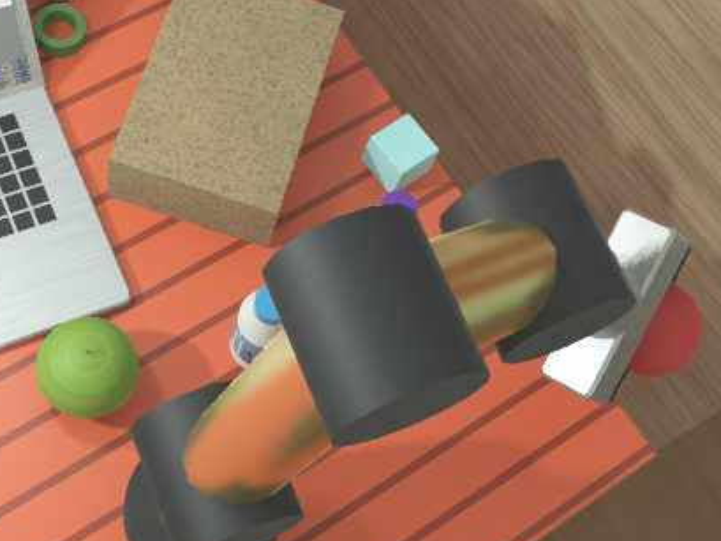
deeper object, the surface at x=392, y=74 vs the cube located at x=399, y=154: The surface at x=392, y=74
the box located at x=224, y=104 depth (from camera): 113.0 centimetres
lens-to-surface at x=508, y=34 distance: 161.1 centimetres
